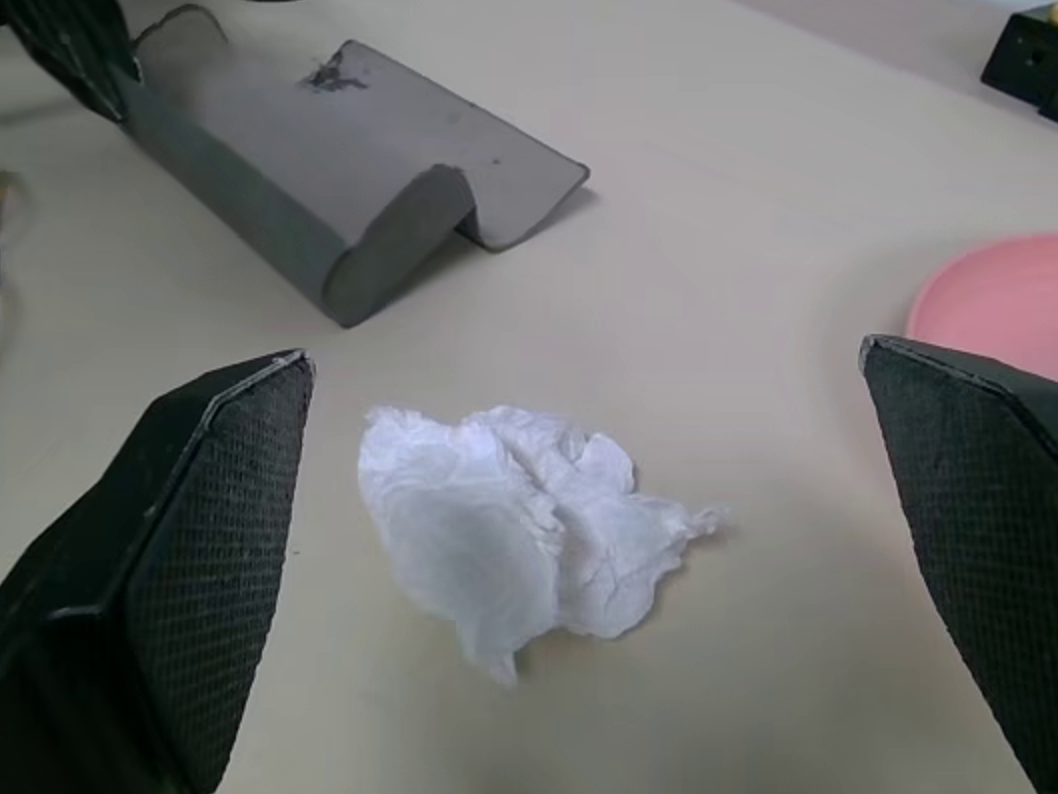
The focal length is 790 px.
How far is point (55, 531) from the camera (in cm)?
6.1
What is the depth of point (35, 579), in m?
0.057
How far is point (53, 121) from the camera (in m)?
0.320
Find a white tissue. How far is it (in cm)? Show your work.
Location: (515, 527)
Edges: (365, 439), (643, 616)
Size in the image = √((643 − 365)² + (616 − 439)²) = 330 px
Physical size ≈ 7.3 cm
Depth = focal length × physical size ÷ size in the image = 790 × 7.3 ÷ 330 = 17.5 cm
